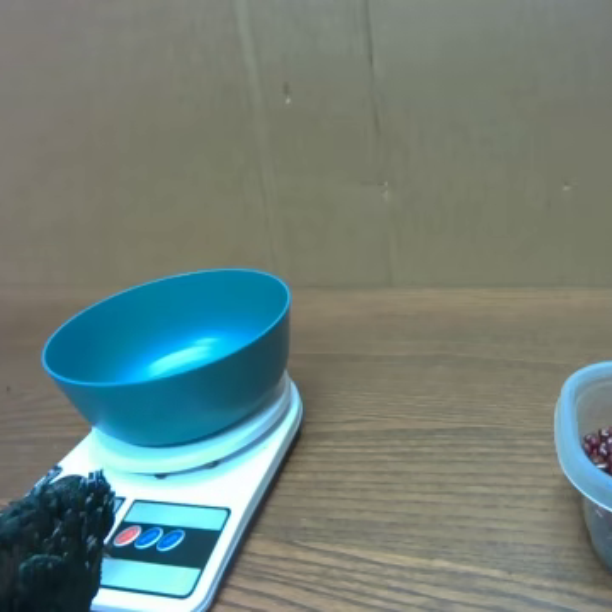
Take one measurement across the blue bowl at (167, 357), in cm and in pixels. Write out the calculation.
Actual size ≈ 13.5 cm
Edges: (67, 394), (288, 325)
Size in pixels = √((288 − 67)² + (394 − 325)²) = 232 px
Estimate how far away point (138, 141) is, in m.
0.661
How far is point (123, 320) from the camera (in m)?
0.432
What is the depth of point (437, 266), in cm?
63.2
